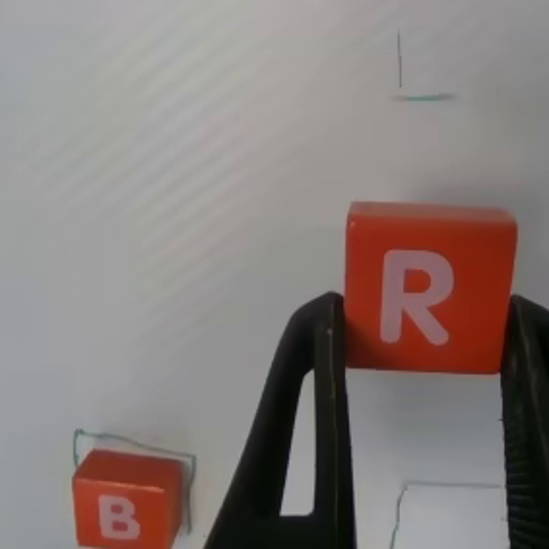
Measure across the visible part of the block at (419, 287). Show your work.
Real size ≈ 2.9 cm
Endpoints: (346, 284), (509, 291)
Apparent size = √((509 - 346)² + (291 - 284)²) = 163 px
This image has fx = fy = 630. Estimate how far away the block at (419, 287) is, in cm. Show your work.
Depth = focal length × real size / apparent size = 630 × 2.9 / 163 = 11.2 cm
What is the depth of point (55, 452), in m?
0.205
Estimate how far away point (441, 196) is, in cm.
16.6
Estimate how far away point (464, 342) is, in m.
0.116
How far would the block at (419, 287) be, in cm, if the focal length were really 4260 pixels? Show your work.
Depth = focal length × real size / apparent size = 4260 × 2.9 / 163 = 75.8 cm
